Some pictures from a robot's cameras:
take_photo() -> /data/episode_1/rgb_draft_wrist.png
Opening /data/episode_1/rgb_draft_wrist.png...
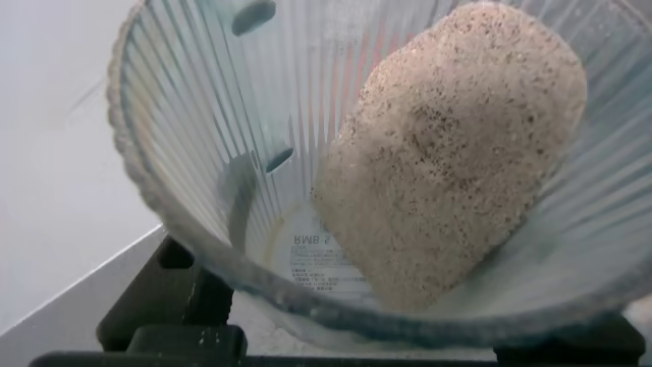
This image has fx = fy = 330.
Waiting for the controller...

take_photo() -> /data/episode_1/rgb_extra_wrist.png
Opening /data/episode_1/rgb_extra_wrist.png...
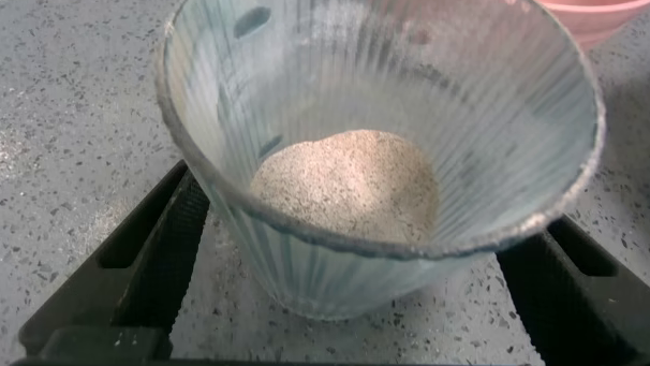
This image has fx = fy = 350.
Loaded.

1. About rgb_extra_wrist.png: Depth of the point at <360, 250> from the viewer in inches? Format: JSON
{"estimate_in": 1.9}
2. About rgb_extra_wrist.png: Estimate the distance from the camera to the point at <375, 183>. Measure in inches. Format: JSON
{"estimate_in": 6.7}
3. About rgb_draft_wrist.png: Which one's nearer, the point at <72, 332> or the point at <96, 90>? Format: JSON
{"estimate": "point at <96, 90>"}
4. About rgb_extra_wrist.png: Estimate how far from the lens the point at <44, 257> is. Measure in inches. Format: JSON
{"estimate_in": 5.6}
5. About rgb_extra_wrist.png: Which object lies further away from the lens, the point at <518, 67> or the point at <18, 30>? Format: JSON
{"estimate": "point at <18, 30>"}
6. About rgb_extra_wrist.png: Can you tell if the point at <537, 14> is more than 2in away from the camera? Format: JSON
{"estimate": true}
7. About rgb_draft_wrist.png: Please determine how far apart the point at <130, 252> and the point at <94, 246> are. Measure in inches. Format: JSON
{"estimate_in": 2.3}
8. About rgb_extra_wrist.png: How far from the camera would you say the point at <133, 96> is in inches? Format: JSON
{"estimate_in": 7.5}
